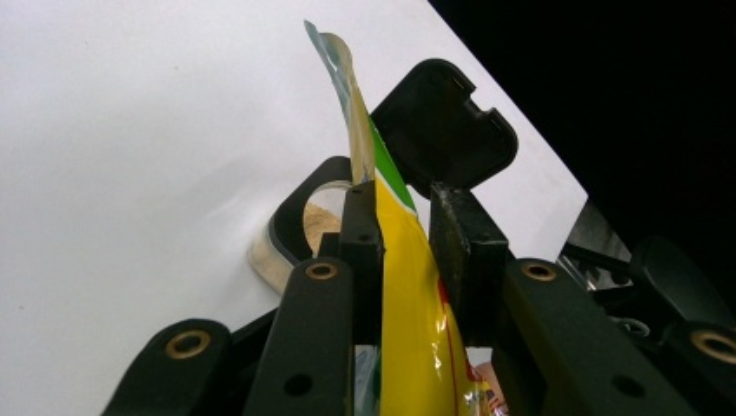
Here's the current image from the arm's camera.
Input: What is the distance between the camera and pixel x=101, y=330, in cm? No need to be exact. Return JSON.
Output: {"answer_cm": 22}
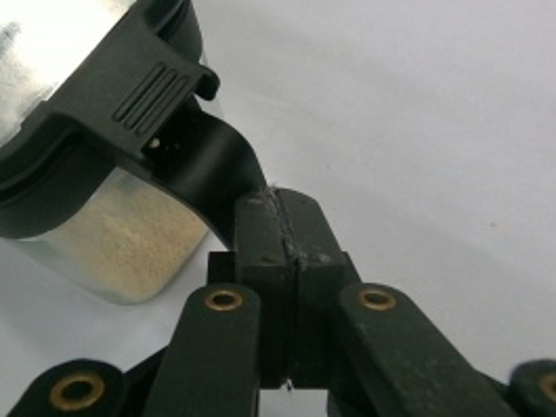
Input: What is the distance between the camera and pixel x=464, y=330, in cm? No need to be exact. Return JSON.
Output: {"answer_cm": 14}
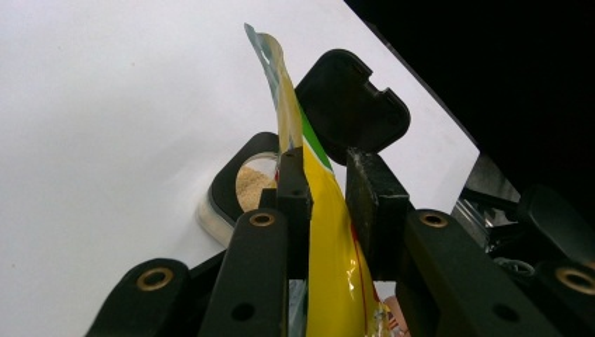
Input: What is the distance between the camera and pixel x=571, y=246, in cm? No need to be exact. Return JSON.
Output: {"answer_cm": 37}
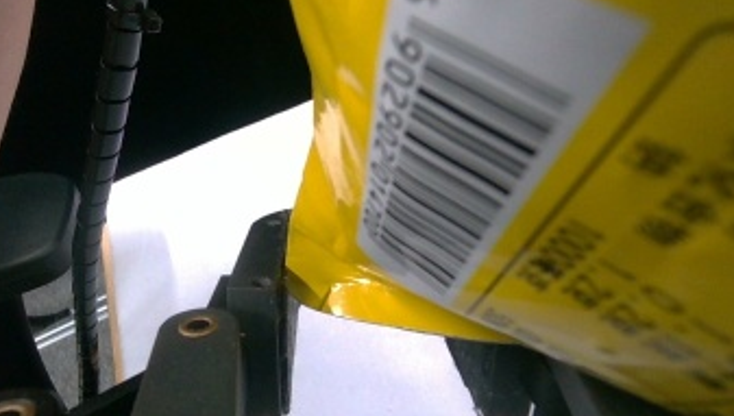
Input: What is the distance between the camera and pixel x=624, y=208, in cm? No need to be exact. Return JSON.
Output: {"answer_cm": 5}
